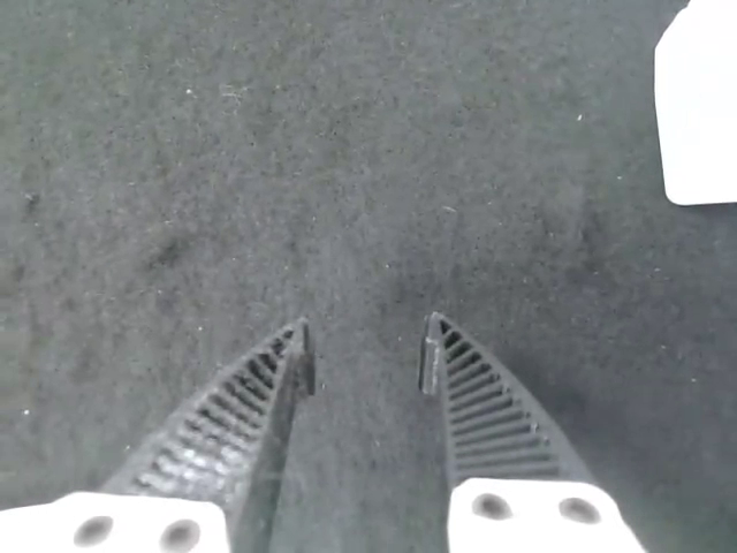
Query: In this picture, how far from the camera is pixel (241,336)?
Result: 15.9 cm
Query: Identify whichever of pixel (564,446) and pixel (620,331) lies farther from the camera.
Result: pixel (620,331)
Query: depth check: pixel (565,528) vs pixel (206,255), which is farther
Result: pixel (206,255)
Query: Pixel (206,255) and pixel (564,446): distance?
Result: 11.8 cm
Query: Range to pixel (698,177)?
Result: 13.4 cm
